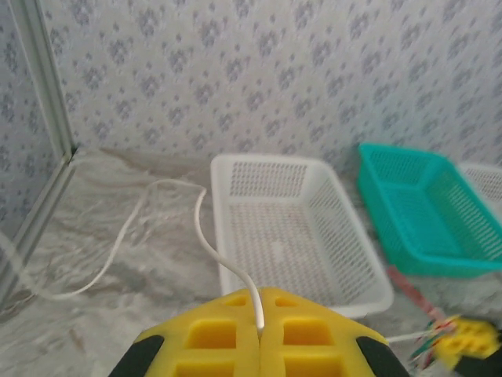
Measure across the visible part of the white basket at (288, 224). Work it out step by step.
Physical size ≈ 26.5 cm
Opposite edges: (216, 236), (366, 236)
Apparent size = 366 - 216 = 150 px
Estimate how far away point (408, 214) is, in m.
0.769
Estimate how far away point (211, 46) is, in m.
0.614
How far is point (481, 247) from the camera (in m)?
0.664
